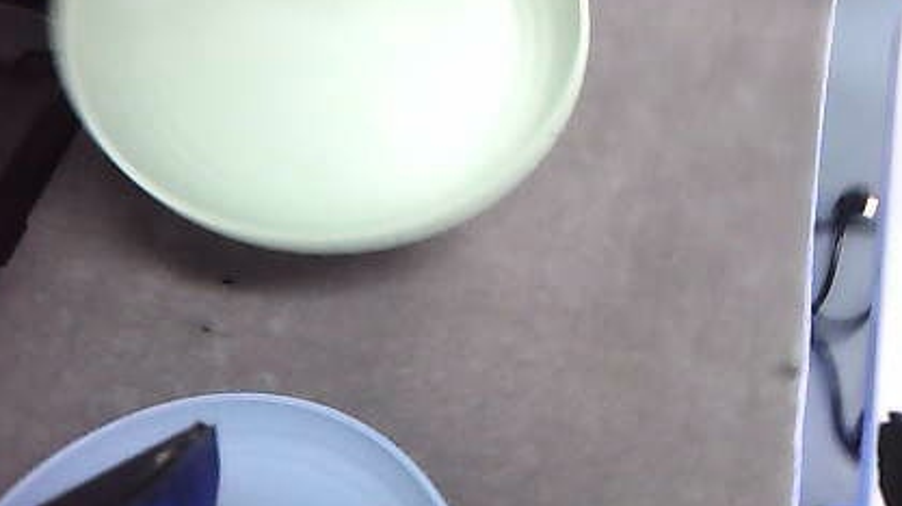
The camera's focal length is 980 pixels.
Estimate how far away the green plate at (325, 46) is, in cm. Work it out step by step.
True span ≈ 21.0 cm
Edge pixels: (55, 21), (587, 21)
Apparent span = 587 - 55 = 532 px
Distance = focal length · true span / apparent span = 980 · 21.0 / 532 = 38.7 cm
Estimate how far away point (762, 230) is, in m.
0.443
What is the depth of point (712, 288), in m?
0.429
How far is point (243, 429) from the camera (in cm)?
38.3
